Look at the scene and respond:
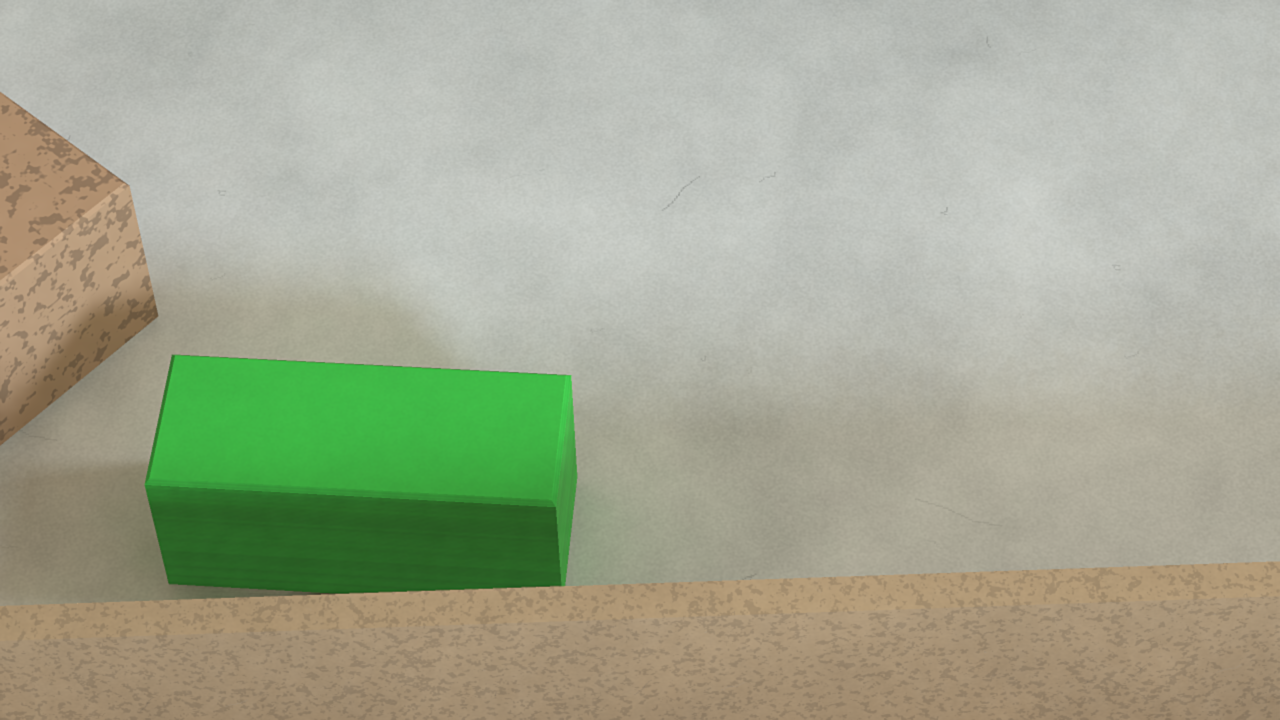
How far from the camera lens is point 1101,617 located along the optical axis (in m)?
0.59

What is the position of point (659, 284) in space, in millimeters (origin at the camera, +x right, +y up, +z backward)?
(4, 17, -733)

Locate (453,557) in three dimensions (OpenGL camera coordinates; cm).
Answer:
(-3.8, -4.1, -66.8)

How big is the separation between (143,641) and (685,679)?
10.1 cm

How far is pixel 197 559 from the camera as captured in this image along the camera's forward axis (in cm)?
67.6

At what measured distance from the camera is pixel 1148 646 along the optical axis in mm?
602

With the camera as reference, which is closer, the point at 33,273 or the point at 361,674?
the point at 361,674

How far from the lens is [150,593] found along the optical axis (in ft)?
2.25

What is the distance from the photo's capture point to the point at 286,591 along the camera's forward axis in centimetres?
68.4

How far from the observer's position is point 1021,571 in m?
0.59

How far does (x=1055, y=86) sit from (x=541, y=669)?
236 mm

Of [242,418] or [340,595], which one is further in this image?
[242,418]

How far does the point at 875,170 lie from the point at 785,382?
0.214 feet

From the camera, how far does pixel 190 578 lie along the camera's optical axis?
0.68 m

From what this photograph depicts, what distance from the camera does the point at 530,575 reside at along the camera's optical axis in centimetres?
67.1

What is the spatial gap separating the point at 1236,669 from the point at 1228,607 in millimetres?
22

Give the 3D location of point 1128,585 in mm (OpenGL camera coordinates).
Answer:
(89, -41, -592)

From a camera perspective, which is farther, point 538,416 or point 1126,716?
point 538,416

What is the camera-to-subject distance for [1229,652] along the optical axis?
604 mm

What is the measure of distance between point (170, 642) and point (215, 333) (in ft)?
0.48

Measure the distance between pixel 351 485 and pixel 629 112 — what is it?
150 mm
